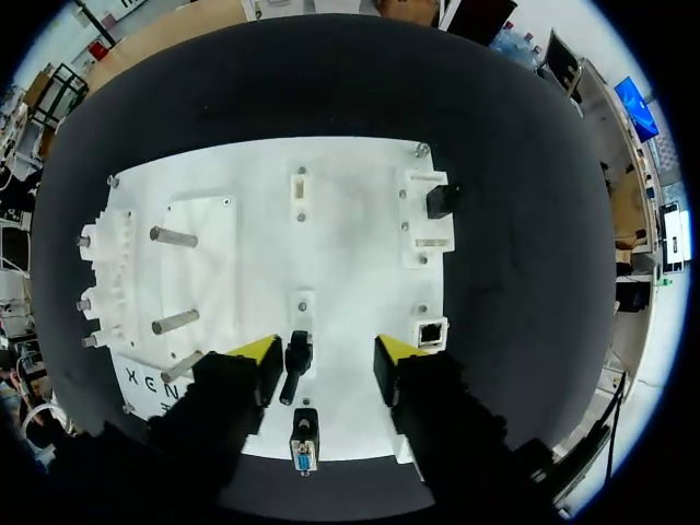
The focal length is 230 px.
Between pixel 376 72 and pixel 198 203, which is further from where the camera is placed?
pixel 376 72

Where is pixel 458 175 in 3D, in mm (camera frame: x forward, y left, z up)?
(159, -96, 64)

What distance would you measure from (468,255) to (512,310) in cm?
7.1

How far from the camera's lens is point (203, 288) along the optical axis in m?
0.134

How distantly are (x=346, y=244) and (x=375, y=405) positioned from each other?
117 mm

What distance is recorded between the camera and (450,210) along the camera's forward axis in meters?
0.106

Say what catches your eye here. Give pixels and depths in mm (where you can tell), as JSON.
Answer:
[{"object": "white socket board", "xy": [350, 252], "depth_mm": 144}, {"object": "Ethernet socket", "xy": [432, 333], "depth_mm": 128}, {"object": "black Ethernet plug", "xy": [296, 359]}, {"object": "black USB connector", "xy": [441, 201], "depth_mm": 105}, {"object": "multi-pin plug", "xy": [305, 450], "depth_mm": 95}]

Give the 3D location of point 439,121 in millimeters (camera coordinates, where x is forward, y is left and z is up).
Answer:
(161, -87, 115)

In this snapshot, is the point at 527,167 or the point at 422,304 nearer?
the point at 422,304

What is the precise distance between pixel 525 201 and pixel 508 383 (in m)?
0.175

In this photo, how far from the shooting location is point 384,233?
0.145 meters

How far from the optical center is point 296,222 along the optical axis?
5.66 inches

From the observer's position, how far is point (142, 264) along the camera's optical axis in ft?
0.449

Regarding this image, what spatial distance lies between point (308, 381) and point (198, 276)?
4.02 inches

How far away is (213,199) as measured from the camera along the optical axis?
136mm

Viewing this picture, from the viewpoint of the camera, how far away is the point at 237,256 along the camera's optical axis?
0.141 meters

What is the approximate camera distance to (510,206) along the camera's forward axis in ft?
0.525
